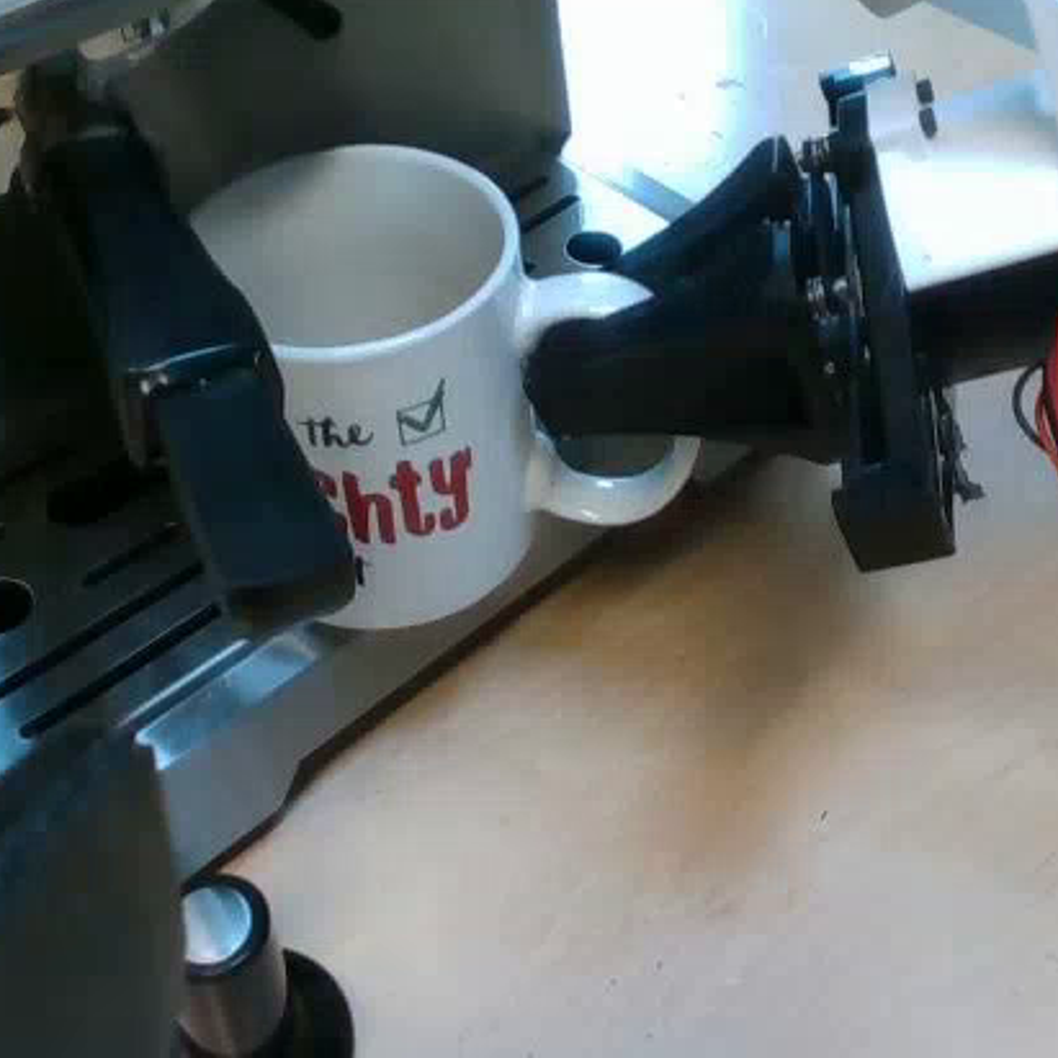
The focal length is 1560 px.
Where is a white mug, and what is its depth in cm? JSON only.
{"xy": [371, 253], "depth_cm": 39.1}
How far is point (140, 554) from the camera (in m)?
0.418
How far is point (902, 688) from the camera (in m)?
0.460
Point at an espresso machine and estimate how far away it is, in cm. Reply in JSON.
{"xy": [42, 510], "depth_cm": 42.4}
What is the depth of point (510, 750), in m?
0.441
